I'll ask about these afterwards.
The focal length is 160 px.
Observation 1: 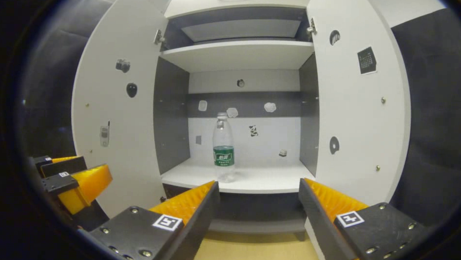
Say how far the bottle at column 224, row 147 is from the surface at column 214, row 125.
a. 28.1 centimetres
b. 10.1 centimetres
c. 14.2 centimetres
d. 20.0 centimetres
d
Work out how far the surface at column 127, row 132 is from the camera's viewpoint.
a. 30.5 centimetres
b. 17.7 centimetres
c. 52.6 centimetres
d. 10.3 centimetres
a
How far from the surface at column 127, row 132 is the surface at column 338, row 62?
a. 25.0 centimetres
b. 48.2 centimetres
b
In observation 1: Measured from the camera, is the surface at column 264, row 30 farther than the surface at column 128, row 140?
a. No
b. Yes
b
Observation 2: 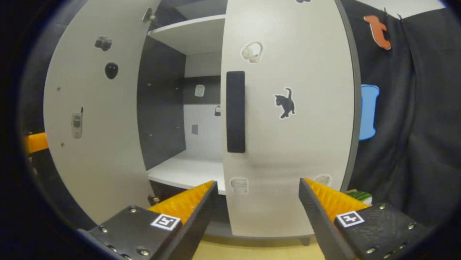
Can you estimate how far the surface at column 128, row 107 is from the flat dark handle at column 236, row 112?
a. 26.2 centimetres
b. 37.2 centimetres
a
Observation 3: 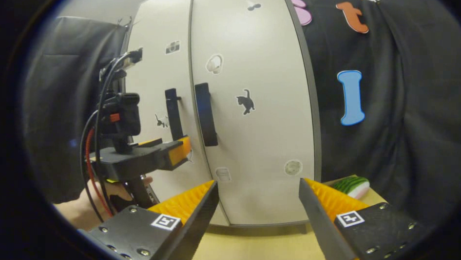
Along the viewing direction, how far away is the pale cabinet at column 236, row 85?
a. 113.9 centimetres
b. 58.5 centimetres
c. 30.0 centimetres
c
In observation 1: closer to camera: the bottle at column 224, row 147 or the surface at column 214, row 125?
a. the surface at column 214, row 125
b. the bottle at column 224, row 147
b
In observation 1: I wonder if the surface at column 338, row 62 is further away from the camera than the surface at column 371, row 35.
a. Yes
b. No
a
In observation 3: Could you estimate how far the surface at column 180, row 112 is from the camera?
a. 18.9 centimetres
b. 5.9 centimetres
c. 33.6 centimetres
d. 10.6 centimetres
c
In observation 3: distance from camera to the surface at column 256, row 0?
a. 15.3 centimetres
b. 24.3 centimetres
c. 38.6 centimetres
b
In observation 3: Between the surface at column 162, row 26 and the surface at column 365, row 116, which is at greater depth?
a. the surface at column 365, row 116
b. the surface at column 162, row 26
a
